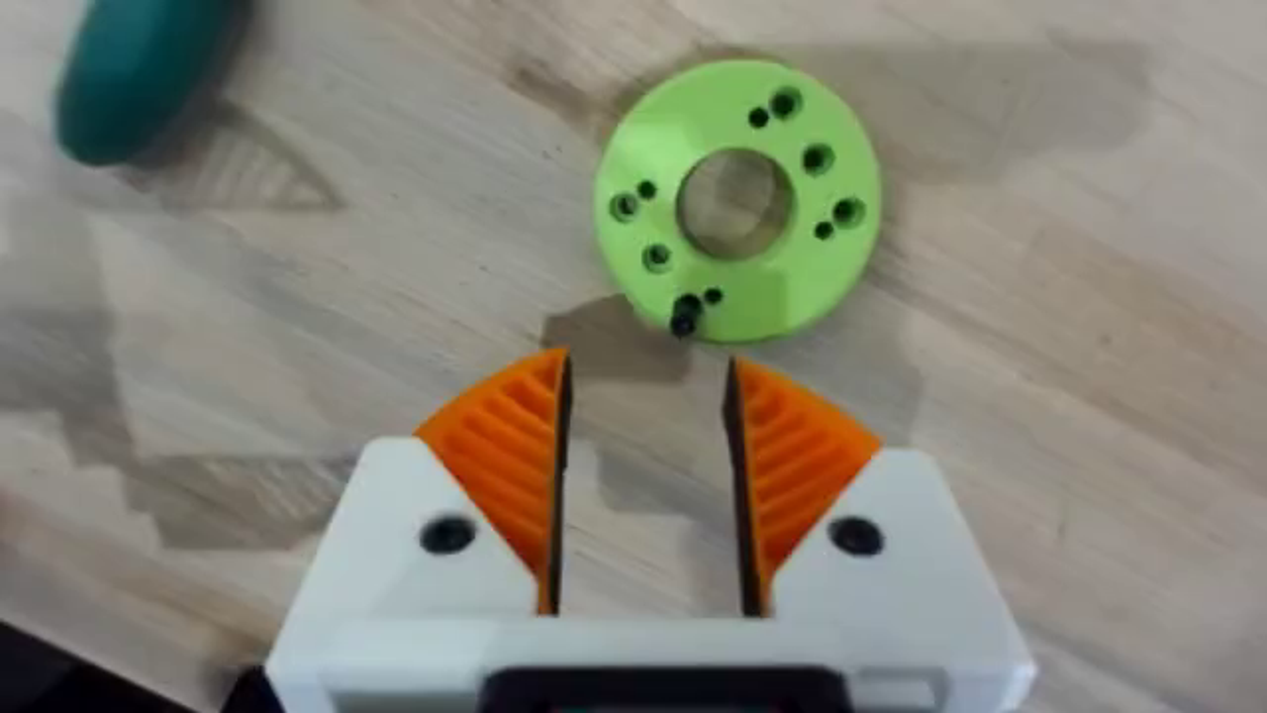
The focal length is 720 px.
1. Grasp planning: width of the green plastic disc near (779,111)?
0.088 m
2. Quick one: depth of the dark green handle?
0.221 m
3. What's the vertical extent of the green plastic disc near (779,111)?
0.020 m
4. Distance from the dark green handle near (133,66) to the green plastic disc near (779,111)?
0.199 m
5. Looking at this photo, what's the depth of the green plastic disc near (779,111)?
0.226 m
